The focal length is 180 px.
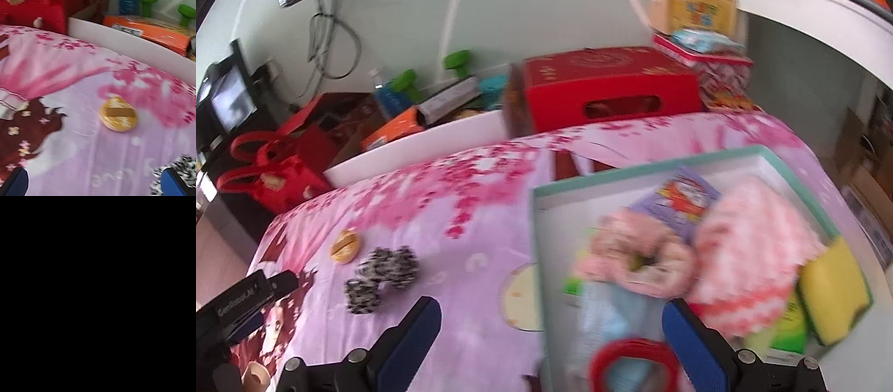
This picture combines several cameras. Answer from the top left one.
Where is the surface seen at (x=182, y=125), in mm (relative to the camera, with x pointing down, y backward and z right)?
(41, -263, 138)

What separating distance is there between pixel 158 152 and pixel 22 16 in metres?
0.452

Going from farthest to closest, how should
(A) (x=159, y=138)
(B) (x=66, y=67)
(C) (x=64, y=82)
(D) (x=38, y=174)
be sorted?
(B) (x=66, y=67) → (C) (x=64, y=82) → (A) (x=159, y=138) → (D) (x=38, y=174)

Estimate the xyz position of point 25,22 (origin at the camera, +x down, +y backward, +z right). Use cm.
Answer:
(-21.3, -42.6, -19.3)

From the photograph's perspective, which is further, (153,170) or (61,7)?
(61,7)

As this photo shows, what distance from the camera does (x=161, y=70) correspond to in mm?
380

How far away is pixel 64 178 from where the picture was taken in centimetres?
17.8

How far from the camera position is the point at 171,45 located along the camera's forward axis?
13.65 inches

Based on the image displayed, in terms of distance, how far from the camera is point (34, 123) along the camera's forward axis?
0.221 metres

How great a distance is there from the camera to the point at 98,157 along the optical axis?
0.669ft

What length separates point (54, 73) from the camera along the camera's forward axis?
295mm

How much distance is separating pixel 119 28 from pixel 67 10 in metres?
0.136

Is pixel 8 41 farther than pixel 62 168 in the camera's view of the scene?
Yes

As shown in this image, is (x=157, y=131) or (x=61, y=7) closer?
(x=157, y=131)

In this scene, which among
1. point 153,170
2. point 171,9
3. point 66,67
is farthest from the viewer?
point 171,9

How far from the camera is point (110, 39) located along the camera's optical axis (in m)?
0.386

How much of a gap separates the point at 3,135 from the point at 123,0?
56.0 centimetres

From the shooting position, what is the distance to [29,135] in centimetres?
20.8

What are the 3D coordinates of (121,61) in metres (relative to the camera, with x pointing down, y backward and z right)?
(-0.073, -0.349, 0.047)

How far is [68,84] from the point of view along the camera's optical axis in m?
0.281

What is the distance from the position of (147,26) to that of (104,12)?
0.273m

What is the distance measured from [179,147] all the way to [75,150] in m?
0.151

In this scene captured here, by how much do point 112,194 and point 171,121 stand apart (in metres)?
0.152
